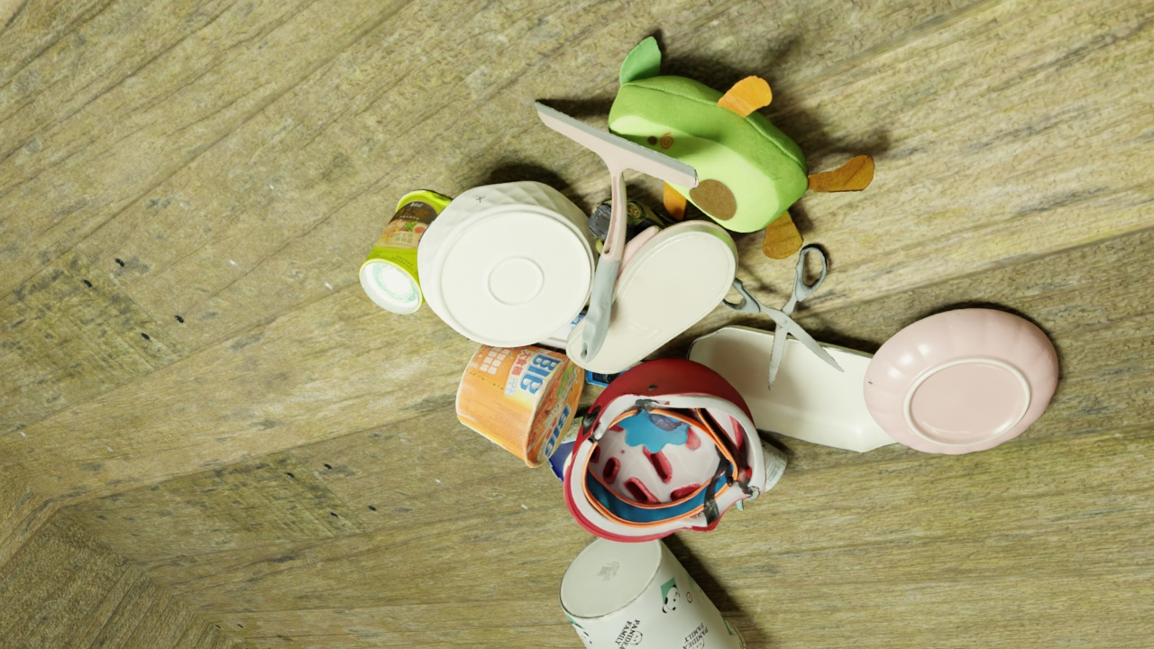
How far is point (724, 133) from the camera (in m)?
0.72
